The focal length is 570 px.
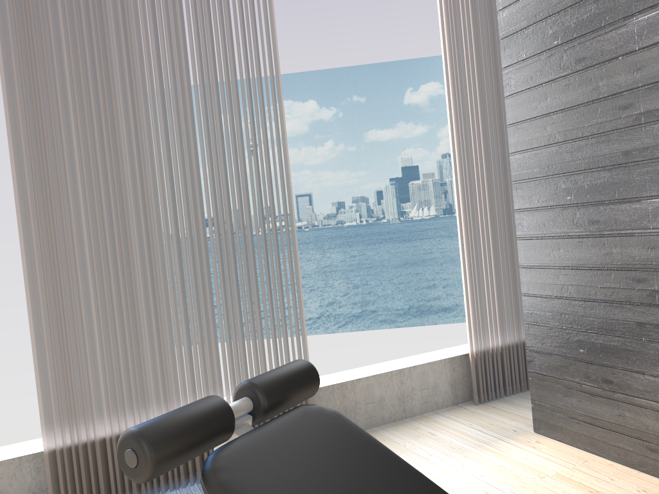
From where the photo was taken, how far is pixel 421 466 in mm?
2347

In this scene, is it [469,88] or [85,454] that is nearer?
[85,454]

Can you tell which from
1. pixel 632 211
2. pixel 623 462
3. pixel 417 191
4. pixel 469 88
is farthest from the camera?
pixel 417 191

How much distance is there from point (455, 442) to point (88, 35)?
231cm

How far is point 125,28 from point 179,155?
0.55 m

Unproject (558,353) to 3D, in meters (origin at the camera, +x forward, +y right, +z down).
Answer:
(2.41, 0.97, 0.45)

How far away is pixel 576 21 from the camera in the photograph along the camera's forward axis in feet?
7.11

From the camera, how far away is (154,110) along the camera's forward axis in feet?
7.71

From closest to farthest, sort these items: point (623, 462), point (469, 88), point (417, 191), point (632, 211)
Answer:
point (632, 211)
point (623, 462)
point (469, 88)
point (417, 191)

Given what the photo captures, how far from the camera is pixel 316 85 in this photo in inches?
1245

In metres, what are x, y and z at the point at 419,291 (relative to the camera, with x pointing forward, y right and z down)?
(31.67, 5.02, 2.45)

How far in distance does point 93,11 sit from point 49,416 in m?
1.58

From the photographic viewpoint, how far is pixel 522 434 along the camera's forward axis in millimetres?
2581

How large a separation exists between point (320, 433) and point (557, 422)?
1.82 meters

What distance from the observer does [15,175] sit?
211 cm

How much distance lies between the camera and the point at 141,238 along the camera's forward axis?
2.34m

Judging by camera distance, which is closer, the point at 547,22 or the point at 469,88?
the point at 547,22

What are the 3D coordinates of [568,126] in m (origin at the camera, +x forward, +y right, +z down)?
(2.25, 0.94, -0.48)

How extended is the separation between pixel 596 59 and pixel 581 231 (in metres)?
0.65

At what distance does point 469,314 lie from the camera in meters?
3.02

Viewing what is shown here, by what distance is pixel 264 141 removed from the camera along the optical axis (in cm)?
254

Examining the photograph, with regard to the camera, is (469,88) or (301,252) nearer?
(469,88)

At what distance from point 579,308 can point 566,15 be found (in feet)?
3.77
